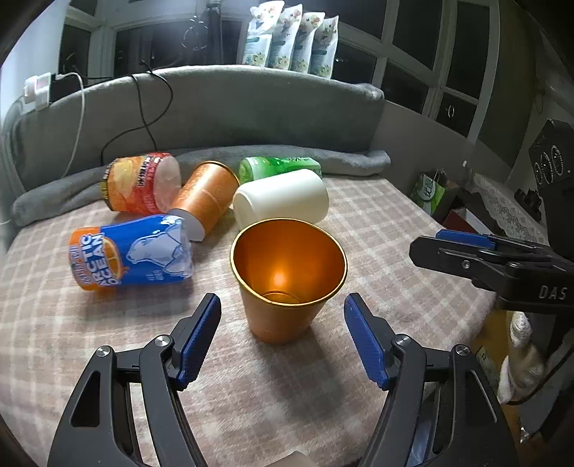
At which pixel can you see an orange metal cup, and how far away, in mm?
[287, 283], 187 mm

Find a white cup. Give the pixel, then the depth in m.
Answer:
(283, 198), 0.226 m

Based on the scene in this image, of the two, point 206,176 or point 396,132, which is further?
point 396,132

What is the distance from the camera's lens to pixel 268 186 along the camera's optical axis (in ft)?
0.747

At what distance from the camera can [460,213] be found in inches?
24.73

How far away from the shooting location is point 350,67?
1016 mm

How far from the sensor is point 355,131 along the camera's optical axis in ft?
1.464

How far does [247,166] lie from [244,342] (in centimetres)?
21.8

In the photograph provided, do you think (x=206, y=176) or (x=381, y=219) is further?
(x=381, y=219)

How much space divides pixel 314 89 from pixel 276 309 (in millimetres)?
404

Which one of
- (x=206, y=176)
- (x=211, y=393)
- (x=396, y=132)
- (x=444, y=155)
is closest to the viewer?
(x=211, y=393)

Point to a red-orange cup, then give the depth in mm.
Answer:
[143,187], 215 mm

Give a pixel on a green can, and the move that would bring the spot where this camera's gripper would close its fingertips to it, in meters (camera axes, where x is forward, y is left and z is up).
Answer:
[280, 166], offset (0.164, 0.004, 0.134)

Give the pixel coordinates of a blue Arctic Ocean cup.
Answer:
[132,255]

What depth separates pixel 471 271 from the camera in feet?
0.269

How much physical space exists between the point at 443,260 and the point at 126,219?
34.8 centimetres

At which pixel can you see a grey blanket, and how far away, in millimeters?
(215, 107), 310 millimeters

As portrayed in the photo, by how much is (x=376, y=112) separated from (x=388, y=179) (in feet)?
0.766

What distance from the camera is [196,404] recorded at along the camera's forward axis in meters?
0.119

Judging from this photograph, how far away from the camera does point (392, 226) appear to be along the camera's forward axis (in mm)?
332

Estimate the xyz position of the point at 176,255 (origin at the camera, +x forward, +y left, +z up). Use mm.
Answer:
(167, 88, -13)

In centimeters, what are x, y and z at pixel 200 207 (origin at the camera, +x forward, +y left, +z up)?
(22.0, 8.6, 3.3)

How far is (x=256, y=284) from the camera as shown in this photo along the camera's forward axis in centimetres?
17.7
